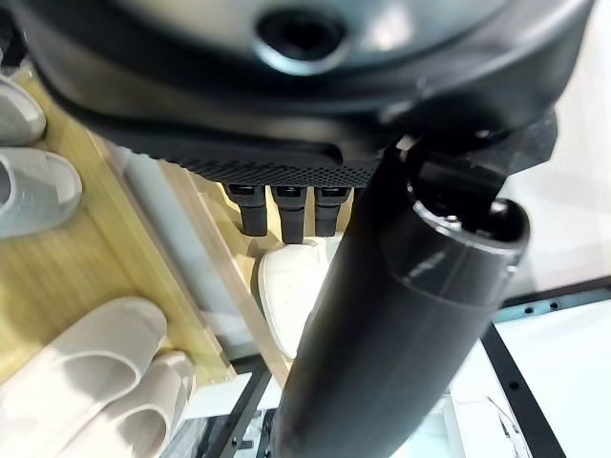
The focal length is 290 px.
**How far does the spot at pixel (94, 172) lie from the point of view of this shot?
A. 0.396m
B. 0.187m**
A

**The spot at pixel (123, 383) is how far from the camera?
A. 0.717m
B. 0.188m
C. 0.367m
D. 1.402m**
C

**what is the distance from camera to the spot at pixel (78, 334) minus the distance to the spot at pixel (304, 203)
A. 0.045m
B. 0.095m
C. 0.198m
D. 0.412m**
C

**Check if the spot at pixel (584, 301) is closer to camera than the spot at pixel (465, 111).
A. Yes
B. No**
B

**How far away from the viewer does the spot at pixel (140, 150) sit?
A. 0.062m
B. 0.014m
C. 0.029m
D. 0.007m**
A

